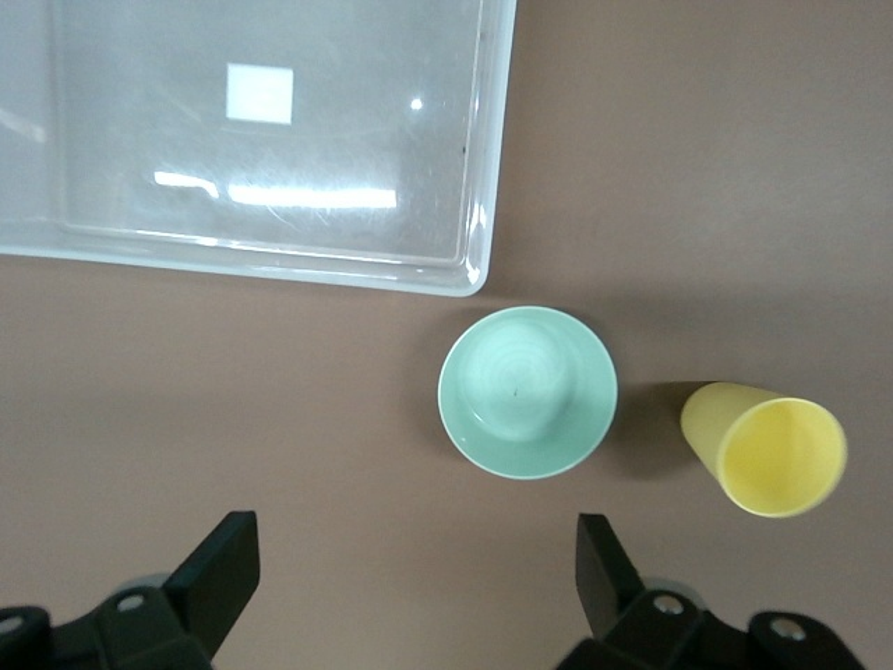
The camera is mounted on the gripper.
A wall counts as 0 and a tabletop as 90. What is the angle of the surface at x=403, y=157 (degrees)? 90
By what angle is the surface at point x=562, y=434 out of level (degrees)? 72
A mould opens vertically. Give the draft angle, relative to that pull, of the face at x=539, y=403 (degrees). 89
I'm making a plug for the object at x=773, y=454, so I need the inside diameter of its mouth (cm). 6.9
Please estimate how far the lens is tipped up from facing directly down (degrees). 9
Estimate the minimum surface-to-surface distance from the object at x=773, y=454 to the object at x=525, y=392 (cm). 5.7
